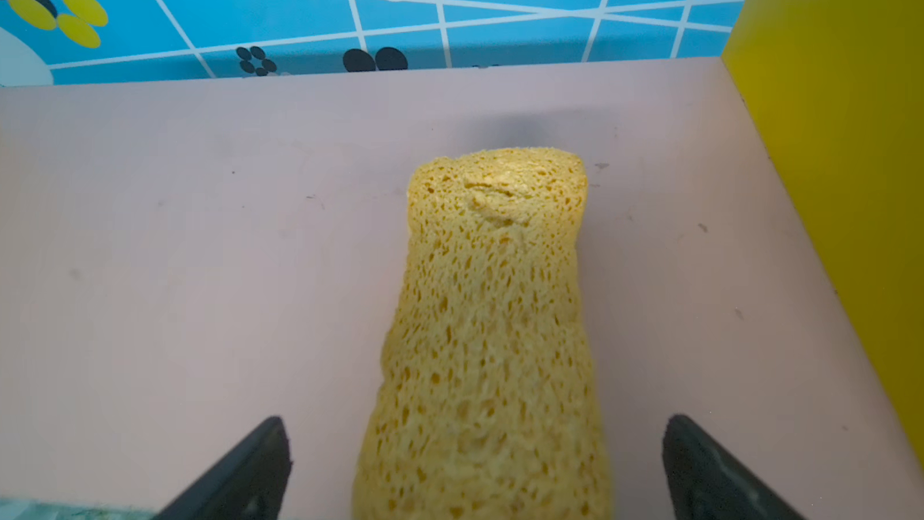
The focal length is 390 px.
How much lateral travel brings the tool tip in line with the sponge at (484,462), in metres? Digits only. Use signs: + is right.
+0.004
